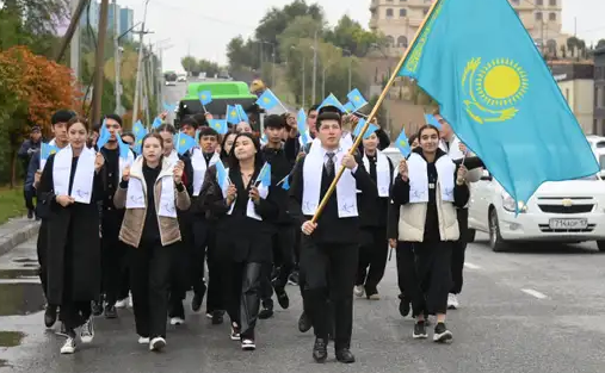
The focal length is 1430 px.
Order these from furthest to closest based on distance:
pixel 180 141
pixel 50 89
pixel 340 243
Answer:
1. pixel 50 89
2. pixel 180 141
3. pixel 340 243

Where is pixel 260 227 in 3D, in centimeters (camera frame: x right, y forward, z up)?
(-34, 1164, -33)

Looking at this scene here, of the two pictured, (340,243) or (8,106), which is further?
(8,106)

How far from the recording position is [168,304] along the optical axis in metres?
12.9

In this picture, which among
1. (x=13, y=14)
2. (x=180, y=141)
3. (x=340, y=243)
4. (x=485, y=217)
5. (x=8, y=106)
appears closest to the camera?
(x=340, y=243)

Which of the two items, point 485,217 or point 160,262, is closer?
point 160,262

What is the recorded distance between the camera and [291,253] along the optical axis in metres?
14.0

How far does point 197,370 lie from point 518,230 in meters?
11.8

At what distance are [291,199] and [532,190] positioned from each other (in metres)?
1.87

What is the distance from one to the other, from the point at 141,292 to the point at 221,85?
38.1 m

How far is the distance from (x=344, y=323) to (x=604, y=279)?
7.26m

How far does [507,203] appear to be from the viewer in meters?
21.4

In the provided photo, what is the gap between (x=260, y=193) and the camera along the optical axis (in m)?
11.5

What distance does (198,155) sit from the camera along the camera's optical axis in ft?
41.8

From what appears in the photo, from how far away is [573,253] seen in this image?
21530mm

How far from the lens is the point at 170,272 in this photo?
37.9 ft

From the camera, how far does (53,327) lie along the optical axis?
1275 centimetres

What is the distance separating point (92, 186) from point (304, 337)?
223 centimetres

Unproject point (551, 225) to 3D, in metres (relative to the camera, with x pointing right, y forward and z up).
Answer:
(3.71, 21.29, -0.59)

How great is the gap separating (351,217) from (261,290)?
2473mm

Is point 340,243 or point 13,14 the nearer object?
point 340,243

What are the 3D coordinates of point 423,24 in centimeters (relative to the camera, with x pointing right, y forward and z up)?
(89, 1058, 120)

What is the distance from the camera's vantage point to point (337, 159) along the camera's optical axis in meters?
11.3
